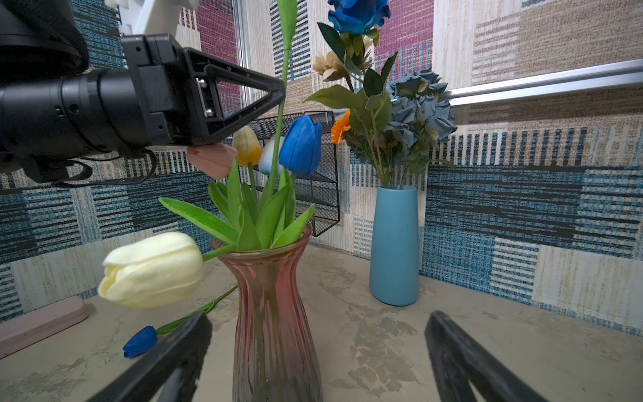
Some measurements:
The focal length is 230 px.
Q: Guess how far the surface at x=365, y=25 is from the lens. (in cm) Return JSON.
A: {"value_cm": 25.3}
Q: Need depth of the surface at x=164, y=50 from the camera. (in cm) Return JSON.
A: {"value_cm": 15.0}
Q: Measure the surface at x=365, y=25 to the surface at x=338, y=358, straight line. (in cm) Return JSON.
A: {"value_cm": 42.0}
